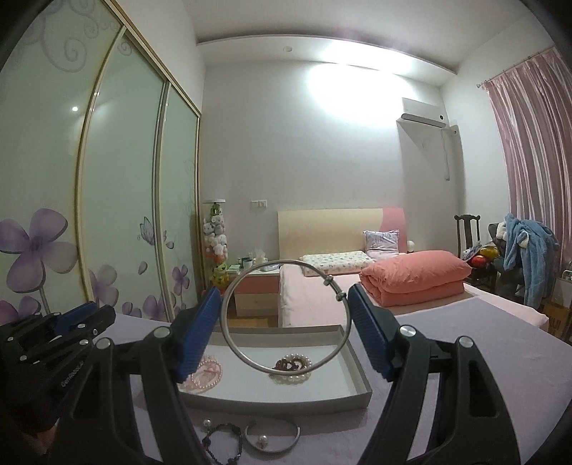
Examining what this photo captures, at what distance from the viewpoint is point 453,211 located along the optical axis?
7.648 ft

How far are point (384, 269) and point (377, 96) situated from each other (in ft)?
7.53

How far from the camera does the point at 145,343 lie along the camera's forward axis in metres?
0.06

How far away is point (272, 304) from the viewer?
6.592ft

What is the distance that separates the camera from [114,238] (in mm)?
958

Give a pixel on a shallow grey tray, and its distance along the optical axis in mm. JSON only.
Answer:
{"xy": [358, 379], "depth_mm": 260}

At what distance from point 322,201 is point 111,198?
1.95 metres

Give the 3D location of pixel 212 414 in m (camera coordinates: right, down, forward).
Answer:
(-0.097, 0.240, 0.206)

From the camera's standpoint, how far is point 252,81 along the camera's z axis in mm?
2211

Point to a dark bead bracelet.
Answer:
(222, 442)

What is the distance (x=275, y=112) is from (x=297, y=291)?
194.4 centimetres

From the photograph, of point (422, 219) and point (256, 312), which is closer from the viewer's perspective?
point (256, 312)

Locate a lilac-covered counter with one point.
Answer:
(521, 370)

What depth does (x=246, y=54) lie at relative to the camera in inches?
79.57

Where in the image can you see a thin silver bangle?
(282, 318)

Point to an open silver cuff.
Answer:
[274,435]

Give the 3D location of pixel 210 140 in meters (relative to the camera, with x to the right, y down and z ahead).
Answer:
(-0.849, -1.055, 2.247)

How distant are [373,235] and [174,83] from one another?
7.984 feet

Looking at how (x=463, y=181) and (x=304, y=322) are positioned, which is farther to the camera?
(x=463, y=181)

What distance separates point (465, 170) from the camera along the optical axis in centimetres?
214.7

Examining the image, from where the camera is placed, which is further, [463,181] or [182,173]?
[463,181]

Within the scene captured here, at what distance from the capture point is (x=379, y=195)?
230.9cm
